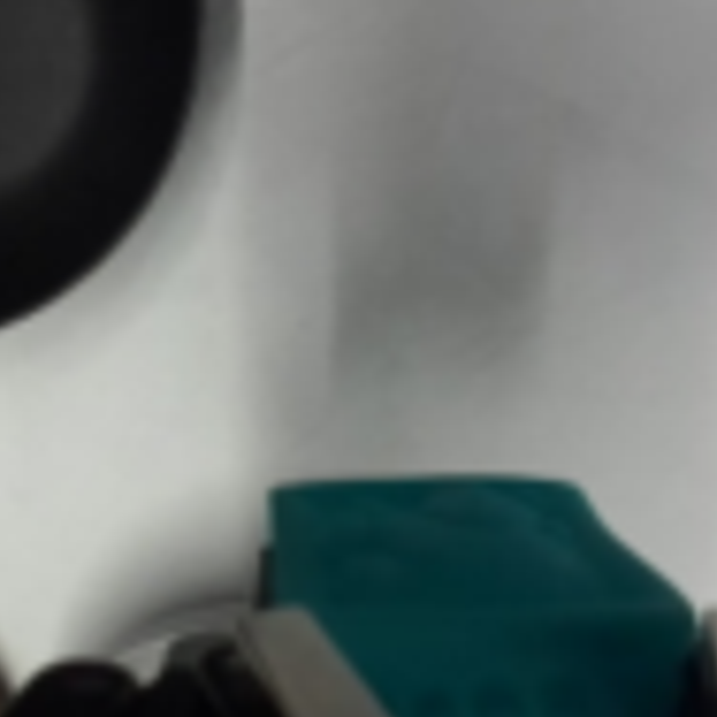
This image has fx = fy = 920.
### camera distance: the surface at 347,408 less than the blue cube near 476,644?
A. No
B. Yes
A

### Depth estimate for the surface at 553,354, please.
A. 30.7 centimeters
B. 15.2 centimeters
A

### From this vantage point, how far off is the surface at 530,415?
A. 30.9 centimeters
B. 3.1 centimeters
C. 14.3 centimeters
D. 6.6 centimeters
A

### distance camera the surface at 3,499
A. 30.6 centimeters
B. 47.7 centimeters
A

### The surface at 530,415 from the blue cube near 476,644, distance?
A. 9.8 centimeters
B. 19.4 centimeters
B

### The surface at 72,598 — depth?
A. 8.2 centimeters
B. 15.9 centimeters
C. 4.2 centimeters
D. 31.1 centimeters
D

